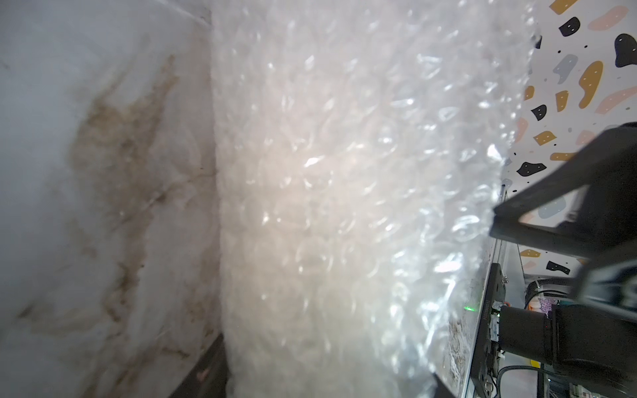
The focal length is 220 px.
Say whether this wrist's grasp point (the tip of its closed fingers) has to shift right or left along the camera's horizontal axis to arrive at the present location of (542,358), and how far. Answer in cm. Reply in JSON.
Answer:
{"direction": "right", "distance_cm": 29.9}

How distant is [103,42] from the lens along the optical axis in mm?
78

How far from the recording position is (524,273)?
1.947 feet

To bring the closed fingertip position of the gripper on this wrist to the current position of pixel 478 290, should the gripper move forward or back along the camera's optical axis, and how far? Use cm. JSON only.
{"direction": "forward", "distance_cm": 23.8}

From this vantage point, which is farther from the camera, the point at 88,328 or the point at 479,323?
the point at 479,323

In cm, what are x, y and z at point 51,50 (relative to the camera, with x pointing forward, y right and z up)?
(7.0, -8.3, 4.5)

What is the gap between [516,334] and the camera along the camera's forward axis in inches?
12.51

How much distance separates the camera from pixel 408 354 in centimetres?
7.0

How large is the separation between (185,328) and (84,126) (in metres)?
0.076

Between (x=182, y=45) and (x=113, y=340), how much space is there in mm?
108

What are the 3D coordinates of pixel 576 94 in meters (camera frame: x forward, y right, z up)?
(0.379, 0.445, 0.172)

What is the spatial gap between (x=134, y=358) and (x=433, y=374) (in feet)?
0.323

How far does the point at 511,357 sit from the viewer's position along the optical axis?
0.330 m

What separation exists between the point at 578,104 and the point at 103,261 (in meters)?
0.636

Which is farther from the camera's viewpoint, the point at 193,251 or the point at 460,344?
the point at 460,344

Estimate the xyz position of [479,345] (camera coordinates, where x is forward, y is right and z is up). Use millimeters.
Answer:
(311, 229, -188)

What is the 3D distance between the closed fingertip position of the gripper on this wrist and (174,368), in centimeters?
5.6

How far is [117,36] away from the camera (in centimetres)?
8.1

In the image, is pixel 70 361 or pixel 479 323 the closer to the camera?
pixel 70 361

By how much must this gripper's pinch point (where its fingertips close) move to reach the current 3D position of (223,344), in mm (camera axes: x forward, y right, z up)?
(-17, -33, 3)

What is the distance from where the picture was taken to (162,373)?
0.270ft

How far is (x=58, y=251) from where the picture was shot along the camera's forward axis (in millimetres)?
68

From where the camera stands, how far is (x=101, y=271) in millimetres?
74

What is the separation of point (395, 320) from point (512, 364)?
424 mm

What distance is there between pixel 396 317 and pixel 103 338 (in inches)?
3.71
